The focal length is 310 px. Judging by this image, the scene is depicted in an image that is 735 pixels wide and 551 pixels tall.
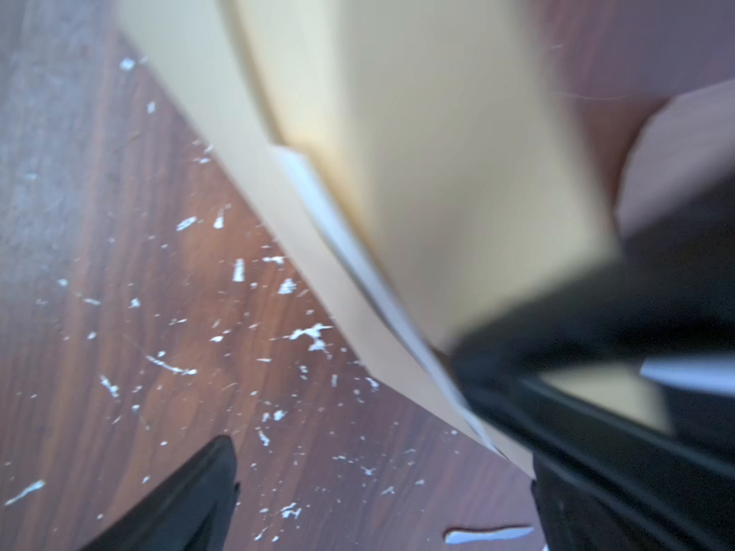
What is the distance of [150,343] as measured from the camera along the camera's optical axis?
17.6 cm

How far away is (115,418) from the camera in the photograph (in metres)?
0.177

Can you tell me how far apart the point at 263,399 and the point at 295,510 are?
0.404 feet

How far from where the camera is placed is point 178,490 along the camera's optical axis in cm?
7.8

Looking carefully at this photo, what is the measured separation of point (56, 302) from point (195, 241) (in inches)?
2.63

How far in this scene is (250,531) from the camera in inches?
10.06

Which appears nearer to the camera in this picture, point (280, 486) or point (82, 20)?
point (82, 20)

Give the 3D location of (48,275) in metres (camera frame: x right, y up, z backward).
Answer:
(-0.150, 0.000, -0.144)

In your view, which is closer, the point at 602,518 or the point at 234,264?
the point at 602,518

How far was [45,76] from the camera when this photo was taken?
126 mm

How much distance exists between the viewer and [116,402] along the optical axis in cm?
17.4

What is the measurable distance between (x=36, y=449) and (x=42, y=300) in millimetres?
78

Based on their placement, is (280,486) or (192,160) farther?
(280,486)

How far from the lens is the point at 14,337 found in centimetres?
14.4

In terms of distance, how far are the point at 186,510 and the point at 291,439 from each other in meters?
0.183

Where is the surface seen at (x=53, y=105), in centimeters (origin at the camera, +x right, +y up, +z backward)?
(-13.3, 6.7, -13.0)

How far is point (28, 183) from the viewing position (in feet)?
0.433

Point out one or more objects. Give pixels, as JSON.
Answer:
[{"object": "envelope", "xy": [469, 166]}, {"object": "black clamp", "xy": [539, 334]}, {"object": "letter paper", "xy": [340, 238]}]
